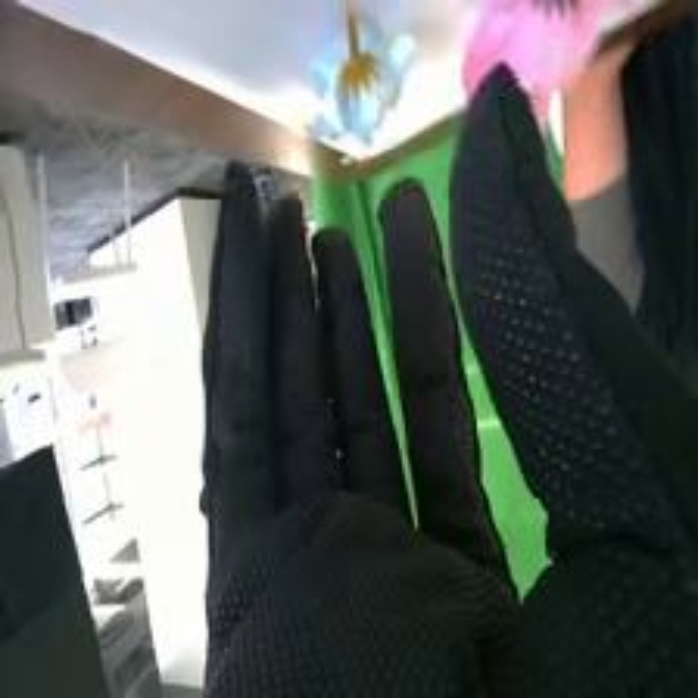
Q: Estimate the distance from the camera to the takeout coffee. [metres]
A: There isn't a takeout coffee in this view.
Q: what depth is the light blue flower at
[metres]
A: 0.124 meters
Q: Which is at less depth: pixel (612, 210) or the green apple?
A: I don't see a green apple.
